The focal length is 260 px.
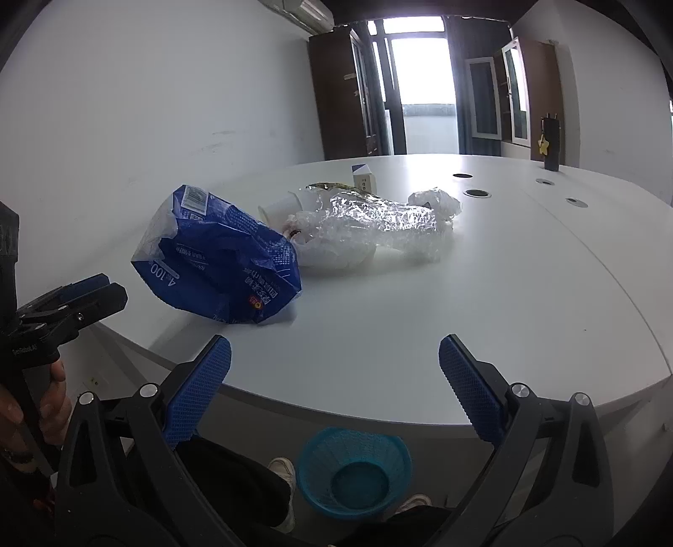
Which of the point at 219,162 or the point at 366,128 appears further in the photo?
the point at 366,128

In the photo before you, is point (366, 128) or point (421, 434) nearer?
point (421, 434)

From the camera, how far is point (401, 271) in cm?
27.2

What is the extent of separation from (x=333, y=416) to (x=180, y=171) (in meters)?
1.14

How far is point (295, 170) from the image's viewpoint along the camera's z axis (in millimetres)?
1038

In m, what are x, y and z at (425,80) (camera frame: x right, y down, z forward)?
(1.127, -2.386, 2.525)

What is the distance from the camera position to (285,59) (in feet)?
5.03

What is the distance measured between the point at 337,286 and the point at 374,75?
3.24m

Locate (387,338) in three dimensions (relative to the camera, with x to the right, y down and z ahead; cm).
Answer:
(3.9, 5.4, 19.3)

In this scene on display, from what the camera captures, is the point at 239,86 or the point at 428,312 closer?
the point at 428,312

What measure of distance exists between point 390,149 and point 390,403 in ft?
11.38

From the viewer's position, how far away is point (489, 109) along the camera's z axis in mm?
2222

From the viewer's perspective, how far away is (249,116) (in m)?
1.30

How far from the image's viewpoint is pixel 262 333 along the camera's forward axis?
215mm

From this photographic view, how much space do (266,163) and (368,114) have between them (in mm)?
1460

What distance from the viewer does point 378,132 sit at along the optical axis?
2.77 m

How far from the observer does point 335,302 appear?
243 mm
